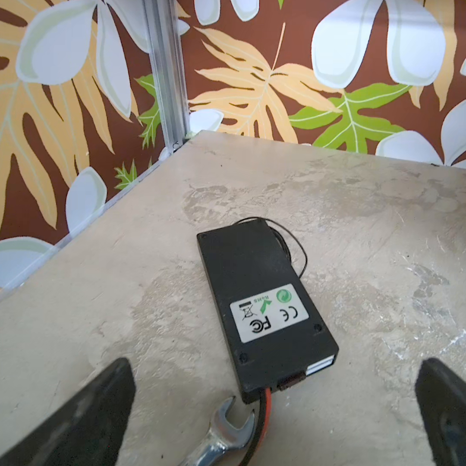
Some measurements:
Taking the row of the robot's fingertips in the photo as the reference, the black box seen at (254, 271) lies above it.
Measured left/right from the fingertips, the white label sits 0.4cm left.
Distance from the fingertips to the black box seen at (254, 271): 14.1cm.
